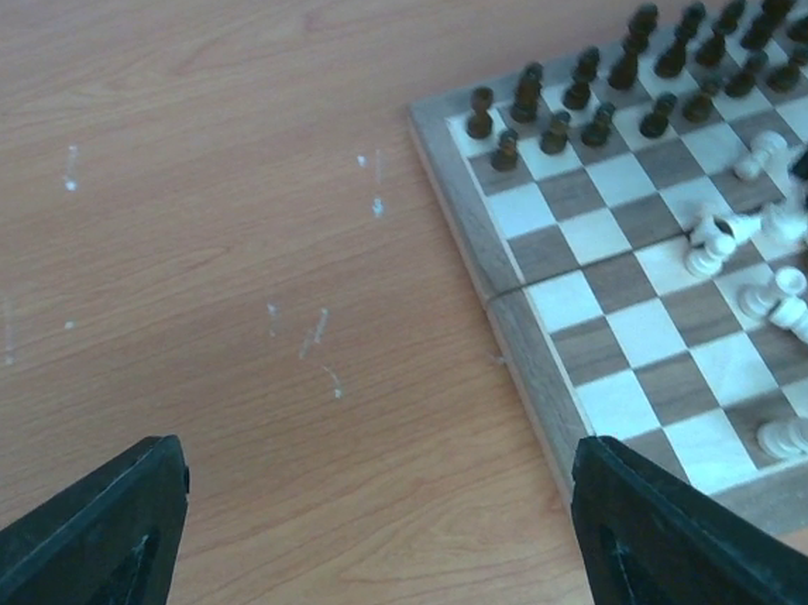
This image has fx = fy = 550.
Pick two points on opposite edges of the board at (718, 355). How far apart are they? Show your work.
Real size ≈ 29.1 cm
Edges: (608, 44), (781, 531)
Size in pixels = √((781 − 608)² + (531 − 44)²) = 517 px
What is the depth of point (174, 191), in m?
0.375
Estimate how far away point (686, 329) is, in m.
0.277
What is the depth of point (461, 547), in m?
0.268
